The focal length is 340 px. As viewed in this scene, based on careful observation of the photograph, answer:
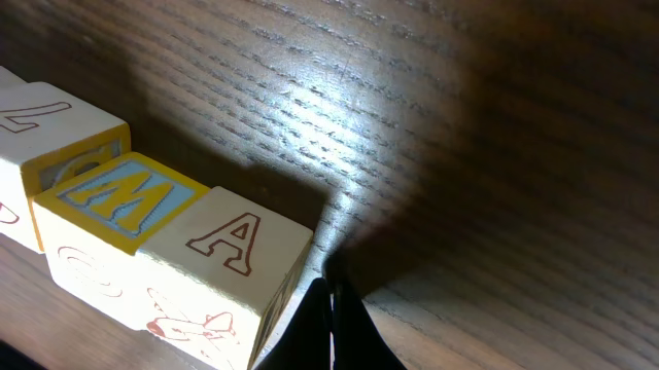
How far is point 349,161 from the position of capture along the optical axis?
0.08 m

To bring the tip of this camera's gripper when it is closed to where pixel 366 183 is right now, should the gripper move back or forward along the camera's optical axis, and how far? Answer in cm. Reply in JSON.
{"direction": "back", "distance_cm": 1.8}

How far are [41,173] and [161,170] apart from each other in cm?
2.6

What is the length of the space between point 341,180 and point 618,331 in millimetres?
70

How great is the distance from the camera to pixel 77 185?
81mm

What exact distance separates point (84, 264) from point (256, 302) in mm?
46

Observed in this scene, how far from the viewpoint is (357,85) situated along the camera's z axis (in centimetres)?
6.7

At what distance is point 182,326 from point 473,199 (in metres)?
0.07

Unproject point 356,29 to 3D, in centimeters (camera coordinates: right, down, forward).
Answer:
(0.6, -2.9, 6.2)

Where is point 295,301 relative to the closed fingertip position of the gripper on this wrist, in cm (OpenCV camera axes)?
(-1.0, 0.3, 1.1)

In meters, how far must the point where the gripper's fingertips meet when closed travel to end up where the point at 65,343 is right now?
0.19

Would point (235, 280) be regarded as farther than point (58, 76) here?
No

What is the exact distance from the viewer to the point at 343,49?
65 mm

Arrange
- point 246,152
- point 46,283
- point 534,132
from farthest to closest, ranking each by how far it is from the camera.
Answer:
point 46,283 > point 246,152 > point 534,132

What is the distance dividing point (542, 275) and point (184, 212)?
0.273 ft

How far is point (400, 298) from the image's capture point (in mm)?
90

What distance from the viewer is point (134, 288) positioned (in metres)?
0.08

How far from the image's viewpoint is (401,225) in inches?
3.12

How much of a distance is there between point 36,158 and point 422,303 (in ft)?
0.32

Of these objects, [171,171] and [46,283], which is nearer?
[171,171]

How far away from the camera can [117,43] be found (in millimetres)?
82

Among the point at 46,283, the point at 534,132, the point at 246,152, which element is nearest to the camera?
the point at 534,132

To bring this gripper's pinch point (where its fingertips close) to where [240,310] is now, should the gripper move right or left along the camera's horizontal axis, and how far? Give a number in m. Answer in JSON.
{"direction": "left", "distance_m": 0.017}

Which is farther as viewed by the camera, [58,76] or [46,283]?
[46,283]

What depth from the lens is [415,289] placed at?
0.284 feet

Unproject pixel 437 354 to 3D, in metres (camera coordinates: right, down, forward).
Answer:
(0.032, 0.049, 0.095)

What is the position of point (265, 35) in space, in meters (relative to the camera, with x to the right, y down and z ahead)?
(-0.013, -0.031, 0.069)
